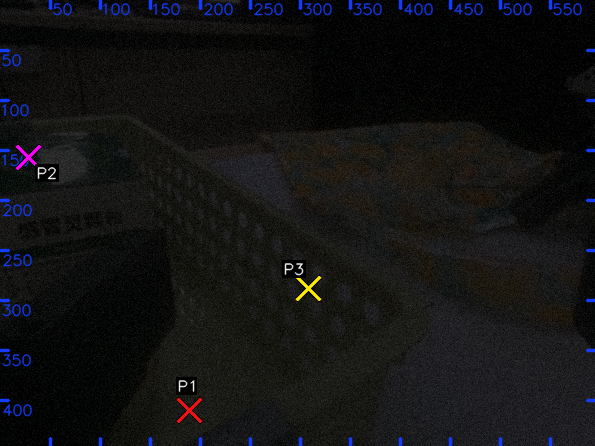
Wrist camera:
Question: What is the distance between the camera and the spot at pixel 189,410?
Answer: That's 20.3 cm.

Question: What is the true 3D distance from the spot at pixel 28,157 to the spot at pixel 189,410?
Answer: ~16.3 cm

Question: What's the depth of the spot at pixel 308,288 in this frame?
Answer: Roughly 19.0 cm from the viewpoint.

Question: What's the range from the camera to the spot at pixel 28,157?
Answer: 25.2 cm, roughly.

